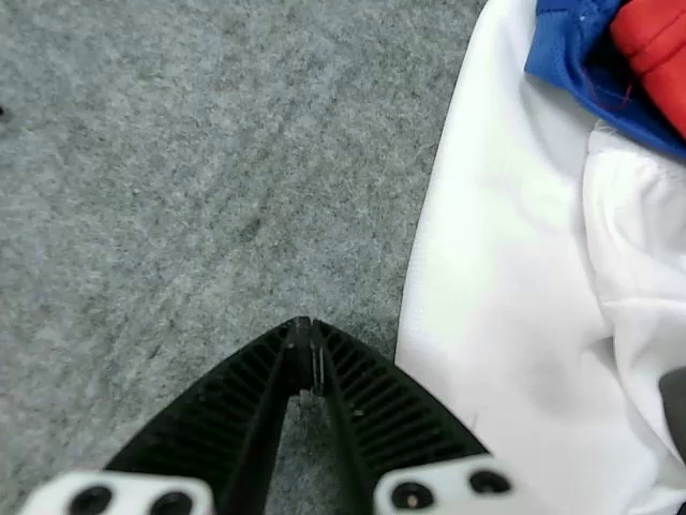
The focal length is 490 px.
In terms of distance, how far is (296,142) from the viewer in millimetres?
159

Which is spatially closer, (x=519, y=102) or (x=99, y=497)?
(x=99, y=497)

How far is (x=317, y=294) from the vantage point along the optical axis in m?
0.148

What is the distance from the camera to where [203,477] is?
7.7cm

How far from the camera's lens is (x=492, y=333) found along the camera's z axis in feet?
0.441

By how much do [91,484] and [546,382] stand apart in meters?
0.111

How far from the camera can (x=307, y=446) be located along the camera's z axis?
0.451ft

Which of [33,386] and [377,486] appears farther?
[33,386]

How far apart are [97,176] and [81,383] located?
0.061 meters

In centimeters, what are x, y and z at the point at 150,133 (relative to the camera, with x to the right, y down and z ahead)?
(-5.7, -3.7, 15.4)

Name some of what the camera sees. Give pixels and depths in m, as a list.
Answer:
- white shirt (515, 311): 0.136 m
- grey table (162, 161): 0.153 m

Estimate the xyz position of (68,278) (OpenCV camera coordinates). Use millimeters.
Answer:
(-76, 8, 142)

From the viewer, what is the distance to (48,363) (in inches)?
5.39

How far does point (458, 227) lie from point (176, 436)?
0.094 m

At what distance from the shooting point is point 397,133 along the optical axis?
0.164 m

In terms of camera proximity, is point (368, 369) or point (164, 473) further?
point (368, 369)

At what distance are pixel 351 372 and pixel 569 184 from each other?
91 millimetres

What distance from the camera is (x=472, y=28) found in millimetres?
176
